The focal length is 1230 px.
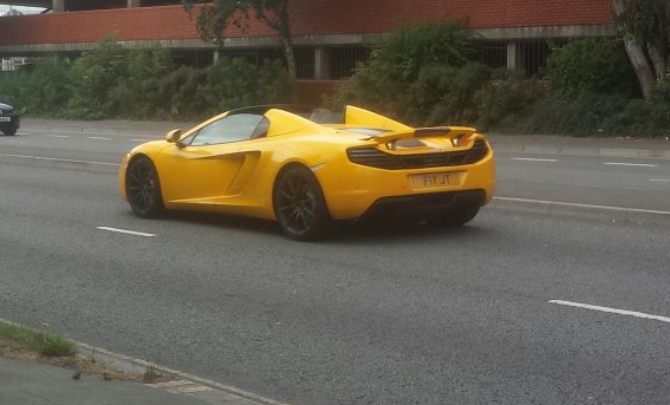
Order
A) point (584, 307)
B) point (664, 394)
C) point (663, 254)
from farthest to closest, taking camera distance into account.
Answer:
point (663, 254) > point (584, 307) > point (664, 394)

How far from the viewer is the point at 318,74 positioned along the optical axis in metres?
41.3

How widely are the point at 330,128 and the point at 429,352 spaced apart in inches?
196

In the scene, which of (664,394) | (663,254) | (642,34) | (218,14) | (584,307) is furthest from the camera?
(218,14)

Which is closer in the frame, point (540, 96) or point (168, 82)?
point (540, 96)

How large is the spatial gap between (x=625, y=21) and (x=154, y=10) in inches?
885

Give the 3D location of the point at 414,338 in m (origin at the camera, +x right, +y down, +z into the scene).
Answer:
(0.52, 0.89, 8.11)

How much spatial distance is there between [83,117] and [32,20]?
10777mm

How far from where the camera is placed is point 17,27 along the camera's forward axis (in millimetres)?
55207

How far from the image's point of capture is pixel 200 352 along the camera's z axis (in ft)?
25.9

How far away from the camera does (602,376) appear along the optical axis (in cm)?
707

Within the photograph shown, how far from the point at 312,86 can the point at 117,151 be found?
16.1m

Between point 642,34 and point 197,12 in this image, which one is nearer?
point 642,34

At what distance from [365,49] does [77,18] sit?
16.3m

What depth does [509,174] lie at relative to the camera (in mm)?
19441

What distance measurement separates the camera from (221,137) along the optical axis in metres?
13.2

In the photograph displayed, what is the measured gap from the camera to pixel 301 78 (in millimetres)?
42044

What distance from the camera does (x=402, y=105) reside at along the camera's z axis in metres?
33.7

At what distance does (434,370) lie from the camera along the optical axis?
733 cm

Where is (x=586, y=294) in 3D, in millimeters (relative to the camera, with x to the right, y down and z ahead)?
(1891, 692, 9295)

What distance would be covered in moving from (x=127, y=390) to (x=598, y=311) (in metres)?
3.76

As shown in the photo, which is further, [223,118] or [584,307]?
[223,118]

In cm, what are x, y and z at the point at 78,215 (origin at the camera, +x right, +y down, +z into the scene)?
(-306, 16, 1458)
